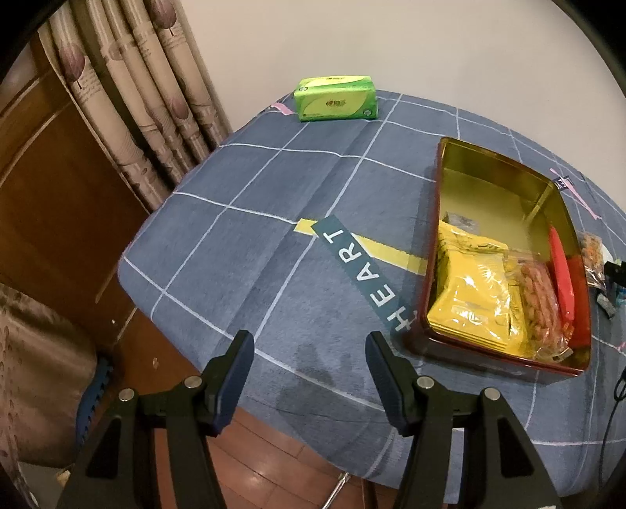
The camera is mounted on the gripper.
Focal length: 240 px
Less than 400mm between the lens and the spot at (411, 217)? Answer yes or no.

yes

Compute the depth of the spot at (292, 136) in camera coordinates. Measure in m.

0.336m

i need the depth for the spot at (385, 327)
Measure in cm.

17.6cm

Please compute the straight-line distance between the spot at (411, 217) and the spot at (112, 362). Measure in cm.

116.9cm

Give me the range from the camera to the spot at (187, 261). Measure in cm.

24.0cm

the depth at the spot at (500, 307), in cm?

12.7cm

